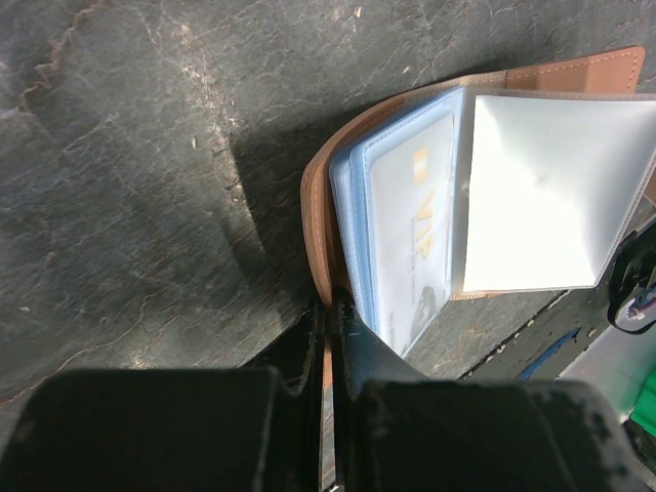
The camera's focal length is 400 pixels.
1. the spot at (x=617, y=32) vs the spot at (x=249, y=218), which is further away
The spot at (x=617, y=32)
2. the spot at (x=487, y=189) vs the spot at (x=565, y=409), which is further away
The spot at (x=487, y=189)
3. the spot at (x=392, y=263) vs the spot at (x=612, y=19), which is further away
The spot at (x=612, y=19)
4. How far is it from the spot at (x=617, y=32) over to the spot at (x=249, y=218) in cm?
Around 20.1 cm
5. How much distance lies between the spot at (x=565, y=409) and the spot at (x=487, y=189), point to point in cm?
Around 13.5 cm
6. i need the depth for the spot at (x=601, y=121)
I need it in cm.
Around 13.7 cm
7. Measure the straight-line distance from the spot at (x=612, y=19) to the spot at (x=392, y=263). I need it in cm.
Around 16.3 cm
